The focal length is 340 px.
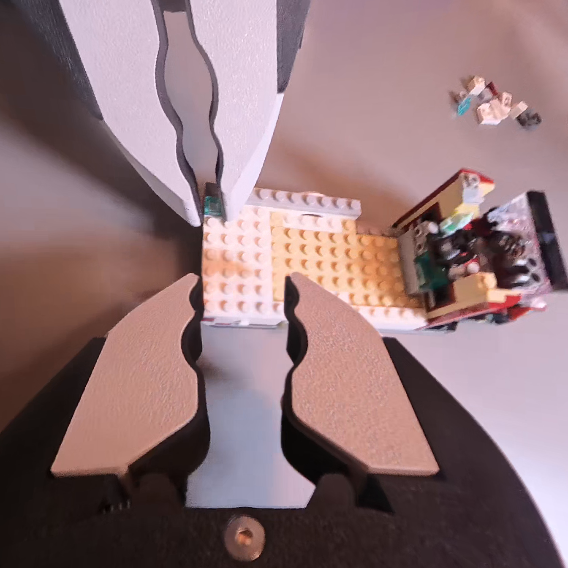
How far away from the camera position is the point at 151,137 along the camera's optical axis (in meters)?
0.123

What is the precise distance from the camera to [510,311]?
0.178 meters

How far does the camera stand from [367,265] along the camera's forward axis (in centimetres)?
18.0

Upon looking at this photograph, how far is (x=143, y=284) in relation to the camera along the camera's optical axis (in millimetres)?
161

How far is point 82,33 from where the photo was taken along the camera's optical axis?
102mm

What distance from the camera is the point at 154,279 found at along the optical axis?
6.43 inches

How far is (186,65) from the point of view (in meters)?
0.212

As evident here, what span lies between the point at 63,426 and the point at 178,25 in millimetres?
250

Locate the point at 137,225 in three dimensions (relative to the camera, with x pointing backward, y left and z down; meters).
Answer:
(-0.169, 0.076, -0.030)

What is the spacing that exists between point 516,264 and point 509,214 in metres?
0.027

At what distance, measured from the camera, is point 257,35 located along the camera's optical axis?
112mm

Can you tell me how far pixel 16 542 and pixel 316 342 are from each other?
0.237 ft

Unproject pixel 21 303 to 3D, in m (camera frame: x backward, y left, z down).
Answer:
(-0.140, 0.119, 0.009)

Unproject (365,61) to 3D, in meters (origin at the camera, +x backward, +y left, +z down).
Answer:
(-0.262, -0.056, -0.159)

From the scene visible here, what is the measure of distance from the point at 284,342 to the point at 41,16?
0.153 metres

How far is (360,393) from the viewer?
79 mm
